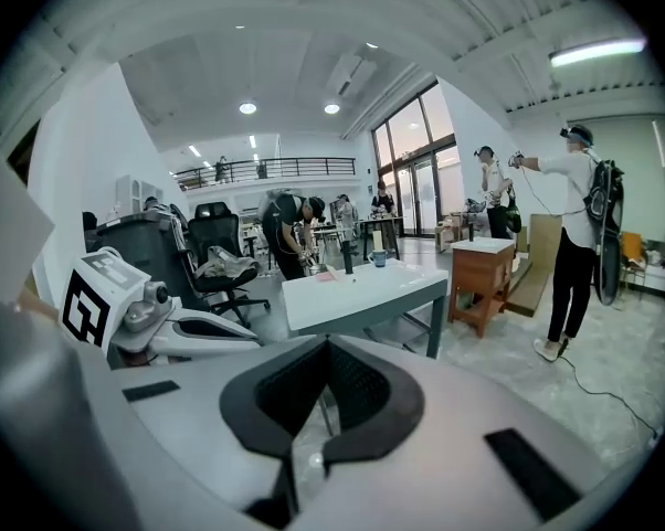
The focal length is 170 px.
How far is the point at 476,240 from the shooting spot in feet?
4.373

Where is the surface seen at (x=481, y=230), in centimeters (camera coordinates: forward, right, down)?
(248.2, 278.7, -62.6)

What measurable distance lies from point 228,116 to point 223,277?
6540 mm

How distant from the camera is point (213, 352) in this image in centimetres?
12.2

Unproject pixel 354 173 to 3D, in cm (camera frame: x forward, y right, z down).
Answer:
(671.2, 95.8, -403.3)

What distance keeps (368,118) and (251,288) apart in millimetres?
6827

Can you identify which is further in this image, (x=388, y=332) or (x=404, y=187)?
(x=404, y=187)

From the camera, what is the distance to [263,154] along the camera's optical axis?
6.061m

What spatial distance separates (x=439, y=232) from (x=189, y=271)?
13.731 feet

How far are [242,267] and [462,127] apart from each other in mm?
4789

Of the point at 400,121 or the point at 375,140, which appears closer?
the point at 400,121

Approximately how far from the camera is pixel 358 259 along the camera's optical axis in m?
3.147

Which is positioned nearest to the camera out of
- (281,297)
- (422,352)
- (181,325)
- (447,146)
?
(181,325)

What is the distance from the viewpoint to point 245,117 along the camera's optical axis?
4.272 metres

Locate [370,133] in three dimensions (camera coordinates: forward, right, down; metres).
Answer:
(5.458, 1.542, -5.273)

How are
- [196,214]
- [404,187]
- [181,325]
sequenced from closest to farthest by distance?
1. [181,325]
2. [196,214]
3. [404,187]

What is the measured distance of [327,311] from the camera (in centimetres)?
51.7

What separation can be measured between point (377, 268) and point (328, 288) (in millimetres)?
332

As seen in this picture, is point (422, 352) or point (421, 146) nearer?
point (422, 352)

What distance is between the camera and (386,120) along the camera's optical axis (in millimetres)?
4743

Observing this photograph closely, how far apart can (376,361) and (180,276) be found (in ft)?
5.153

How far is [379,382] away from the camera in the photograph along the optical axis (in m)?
0.068

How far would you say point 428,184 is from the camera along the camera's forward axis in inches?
166.09
